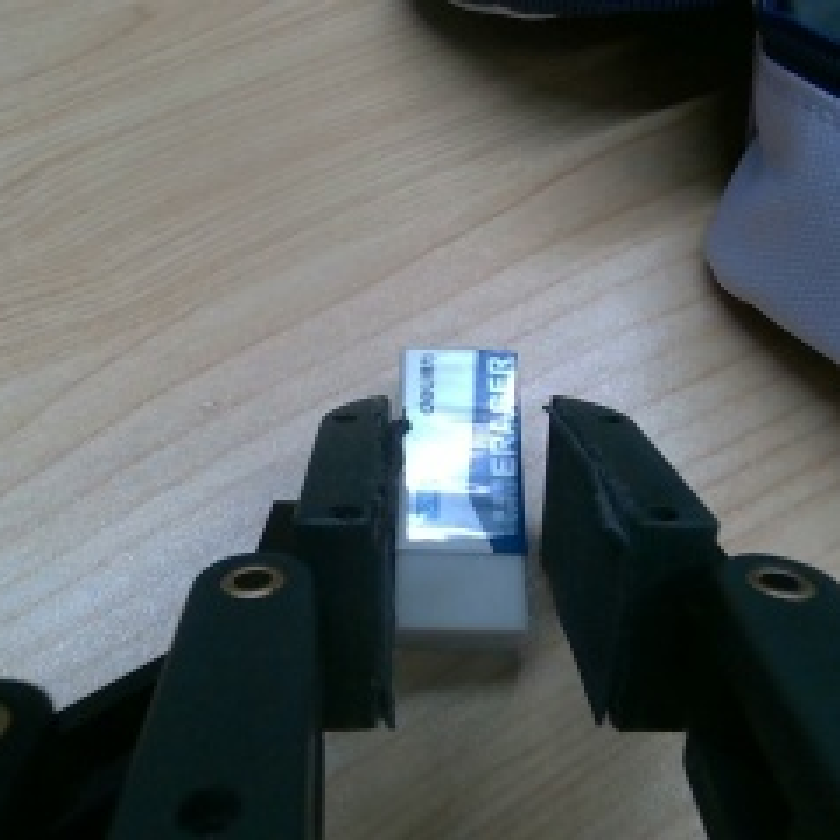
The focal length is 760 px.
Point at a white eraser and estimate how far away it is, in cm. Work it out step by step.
Position in the image: (460, 530)
Opposite edges: (462, 351), (462, 645)
Size in pixels = 645 - 351 = 294 px
True size ≈ 3.8 cm
Depth = focal length · true size / size in pixels = 760 · 3.8 / 294 = 9.8 cm
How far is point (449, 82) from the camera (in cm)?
16.9
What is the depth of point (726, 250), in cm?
12.9
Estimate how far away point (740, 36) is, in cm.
17.7
